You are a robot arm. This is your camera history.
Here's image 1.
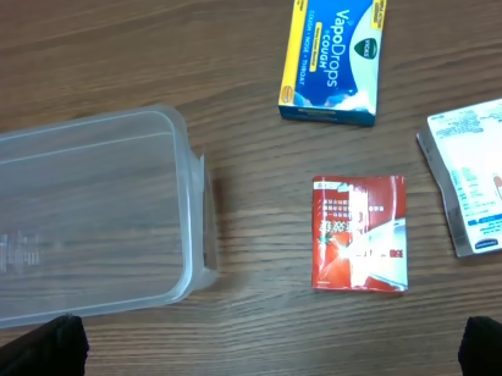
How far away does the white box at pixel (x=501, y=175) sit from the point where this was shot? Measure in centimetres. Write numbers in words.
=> Twenty-eight centimetres.
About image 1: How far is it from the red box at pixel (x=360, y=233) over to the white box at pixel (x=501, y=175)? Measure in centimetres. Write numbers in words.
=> Eleven centimetres.
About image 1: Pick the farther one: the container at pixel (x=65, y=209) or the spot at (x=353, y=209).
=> The container at pixel (x=65, y=209).
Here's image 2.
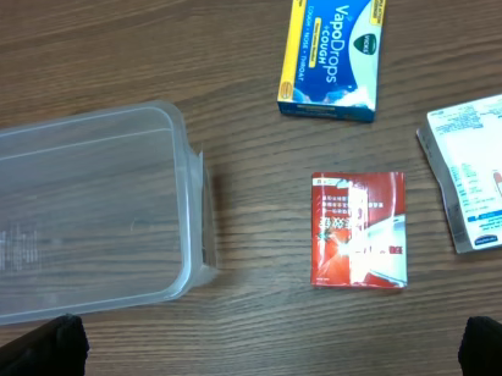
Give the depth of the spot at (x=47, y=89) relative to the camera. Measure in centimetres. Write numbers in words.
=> Forty-two centimetres.
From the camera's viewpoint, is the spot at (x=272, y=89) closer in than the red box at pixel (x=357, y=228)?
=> No.
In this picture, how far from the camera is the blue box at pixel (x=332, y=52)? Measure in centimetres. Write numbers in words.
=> Thirty-three centimetres.
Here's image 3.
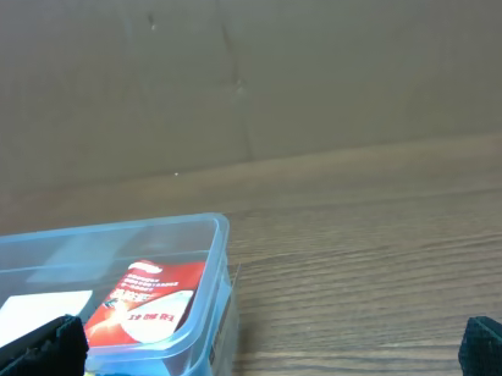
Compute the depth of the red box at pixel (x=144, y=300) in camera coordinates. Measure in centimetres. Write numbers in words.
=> Twenty-nine centimetres.
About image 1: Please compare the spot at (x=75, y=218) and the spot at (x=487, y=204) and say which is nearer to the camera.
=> The spot at (x=487, y=204).
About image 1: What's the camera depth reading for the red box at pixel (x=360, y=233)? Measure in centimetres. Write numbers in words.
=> Twenty-nine centimetres.
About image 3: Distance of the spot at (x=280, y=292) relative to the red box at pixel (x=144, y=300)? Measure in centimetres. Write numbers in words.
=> Thirteen centimetres.
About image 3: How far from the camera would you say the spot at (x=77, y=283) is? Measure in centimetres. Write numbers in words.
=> Thirty-six centimetres.
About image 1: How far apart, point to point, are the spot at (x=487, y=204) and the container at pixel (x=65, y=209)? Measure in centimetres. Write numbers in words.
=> Thirty-six centimetres.
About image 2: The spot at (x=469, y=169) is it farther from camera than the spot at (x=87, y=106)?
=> No.
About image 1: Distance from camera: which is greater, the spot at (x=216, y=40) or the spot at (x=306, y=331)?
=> The spot at (x=216, y=40).
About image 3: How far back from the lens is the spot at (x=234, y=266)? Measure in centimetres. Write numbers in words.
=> Forty-one centimetres.
